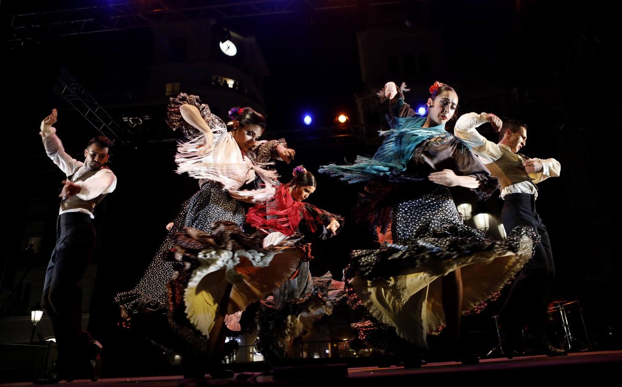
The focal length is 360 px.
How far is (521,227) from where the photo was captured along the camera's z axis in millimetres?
2135

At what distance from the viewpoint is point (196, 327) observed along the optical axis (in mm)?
2121

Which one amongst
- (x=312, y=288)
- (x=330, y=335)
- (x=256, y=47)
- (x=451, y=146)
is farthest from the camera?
(x=256, y=47)

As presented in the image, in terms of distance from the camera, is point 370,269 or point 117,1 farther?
point 117,1

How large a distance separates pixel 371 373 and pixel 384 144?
156 cm

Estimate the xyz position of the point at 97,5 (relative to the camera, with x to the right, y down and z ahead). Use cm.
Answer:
(-300, -264, 501)

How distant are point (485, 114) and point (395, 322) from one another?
1.72 meters

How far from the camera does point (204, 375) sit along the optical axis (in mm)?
2066

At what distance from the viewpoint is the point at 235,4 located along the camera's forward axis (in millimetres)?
5098

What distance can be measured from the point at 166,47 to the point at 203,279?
48.7 ft

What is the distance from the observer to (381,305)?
2123 millimetres

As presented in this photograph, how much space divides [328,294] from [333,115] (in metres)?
5.47

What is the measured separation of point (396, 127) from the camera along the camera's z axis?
8.38ft

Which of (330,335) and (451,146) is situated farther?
(330,335)

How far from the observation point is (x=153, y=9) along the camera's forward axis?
16.7 feet

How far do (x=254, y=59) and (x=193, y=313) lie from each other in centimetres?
1565

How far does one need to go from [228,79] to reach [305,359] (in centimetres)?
1194

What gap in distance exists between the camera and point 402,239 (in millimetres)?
2203

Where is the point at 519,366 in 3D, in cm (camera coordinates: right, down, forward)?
(76, 63, 130)

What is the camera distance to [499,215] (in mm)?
8156

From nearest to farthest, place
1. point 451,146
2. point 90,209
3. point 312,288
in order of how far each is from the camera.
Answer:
1. point 451,146
2. point 90,209
3. point 312,288

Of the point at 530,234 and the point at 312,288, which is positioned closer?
the point at 530,234

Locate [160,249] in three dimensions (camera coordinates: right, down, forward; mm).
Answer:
(-1160, 434, 2756)
